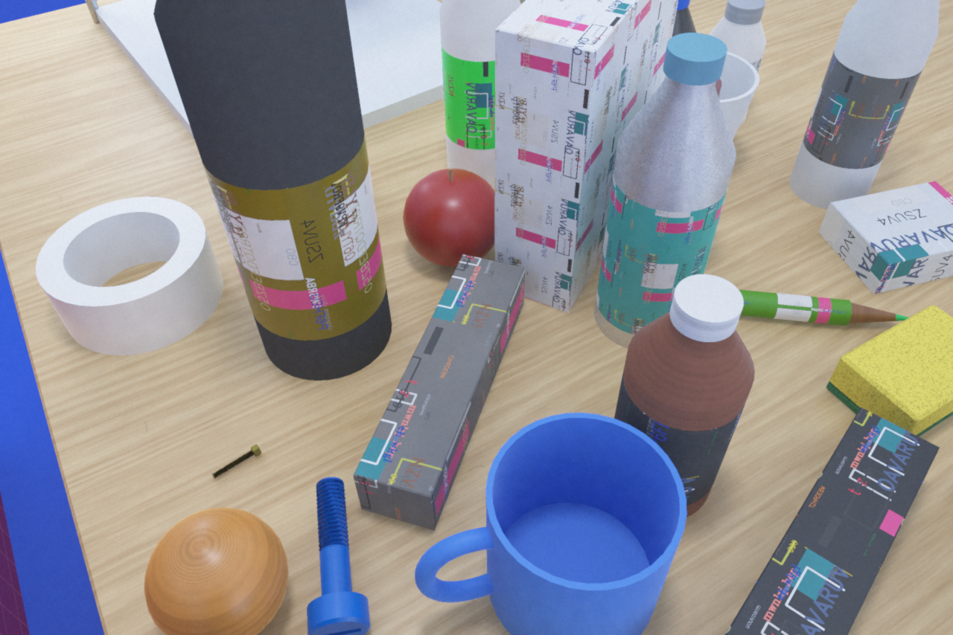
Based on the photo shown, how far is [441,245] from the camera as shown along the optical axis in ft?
1.754

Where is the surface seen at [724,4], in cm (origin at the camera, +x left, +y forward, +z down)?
(-27.4, 85.6, -34.7)

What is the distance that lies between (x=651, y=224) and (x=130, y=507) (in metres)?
0.339

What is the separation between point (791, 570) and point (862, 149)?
34.2 centimetres

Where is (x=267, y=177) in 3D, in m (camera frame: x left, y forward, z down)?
(0.104, 0.384, -0.070)

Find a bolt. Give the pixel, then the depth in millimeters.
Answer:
(249, 454), 461 millimeters

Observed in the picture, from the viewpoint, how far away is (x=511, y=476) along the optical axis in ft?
1.269

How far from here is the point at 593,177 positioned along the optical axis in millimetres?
478

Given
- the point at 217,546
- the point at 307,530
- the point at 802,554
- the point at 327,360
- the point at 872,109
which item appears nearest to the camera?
the point at 217,546

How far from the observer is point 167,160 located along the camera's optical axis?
673mm

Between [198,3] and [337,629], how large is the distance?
0.292 m

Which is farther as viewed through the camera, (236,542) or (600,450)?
(600,450)

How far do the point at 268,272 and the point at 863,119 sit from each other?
0.427 m

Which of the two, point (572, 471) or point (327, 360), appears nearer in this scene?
point (572, 471)

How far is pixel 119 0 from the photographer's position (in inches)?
34.92

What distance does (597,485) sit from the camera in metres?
0.416

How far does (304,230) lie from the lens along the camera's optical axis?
412mm

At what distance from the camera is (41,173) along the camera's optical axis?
663mm
